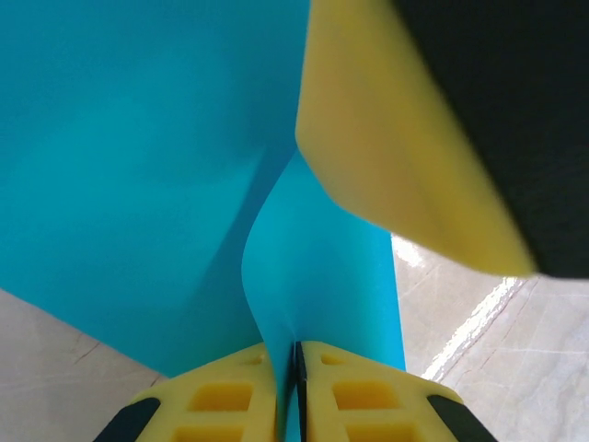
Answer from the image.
The gripper is lined up with the paper sheet located at (138, 166) once it moves 3.4 centimeters left and 4.9 centimeters up.
